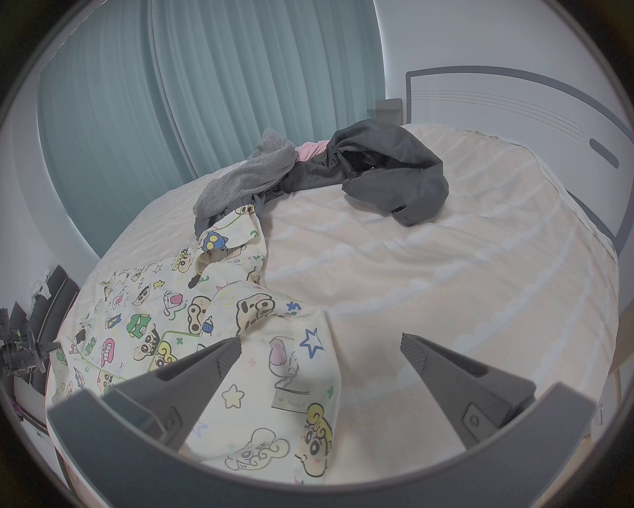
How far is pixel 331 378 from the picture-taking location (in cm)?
11.4

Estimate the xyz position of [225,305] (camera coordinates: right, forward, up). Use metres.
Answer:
(-0.086, 0.146, -0.048)

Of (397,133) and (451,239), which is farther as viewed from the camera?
(397,133)

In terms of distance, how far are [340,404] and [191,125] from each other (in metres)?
1.565

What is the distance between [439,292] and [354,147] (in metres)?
0.285

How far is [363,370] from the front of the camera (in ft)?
0.386

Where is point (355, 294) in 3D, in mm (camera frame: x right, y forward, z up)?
(39, 169, -41)

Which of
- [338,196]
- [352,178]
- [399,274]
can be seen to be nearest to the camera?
[399,274]

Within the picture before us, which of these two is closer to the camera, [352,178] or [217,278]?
[217,278]

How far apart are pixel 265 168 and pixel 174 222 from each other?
1.257 feet

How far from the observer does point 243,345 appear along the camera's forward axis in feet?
0.483

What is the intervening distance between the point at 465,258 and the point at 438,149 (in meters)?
0.529

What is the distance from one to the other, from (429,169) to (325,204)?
18.8 cm

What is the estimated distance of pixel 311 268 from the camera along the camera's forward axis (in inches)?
8.05

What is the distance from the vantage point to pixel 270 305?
5.69 inches

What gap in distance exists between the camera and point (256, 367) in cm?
13.1

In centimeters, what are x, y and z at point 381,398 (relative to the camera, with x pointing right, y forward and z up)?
(4.9, 10.0, -10.7)

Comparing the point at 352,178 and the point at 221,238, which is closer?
the point at 221,238

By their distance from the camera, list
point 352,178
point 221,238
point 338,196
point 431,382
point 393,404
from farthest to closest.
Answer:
point 338,196
point 352,178
point 221,238
point 393,404
point 431,382

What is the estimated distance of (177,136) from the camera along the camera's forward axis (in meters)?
0.863

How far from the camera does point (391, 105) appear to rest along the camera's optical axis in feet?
3.295

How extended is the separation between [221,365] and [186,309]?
176mm

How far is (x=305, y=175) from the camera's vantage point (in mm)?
395
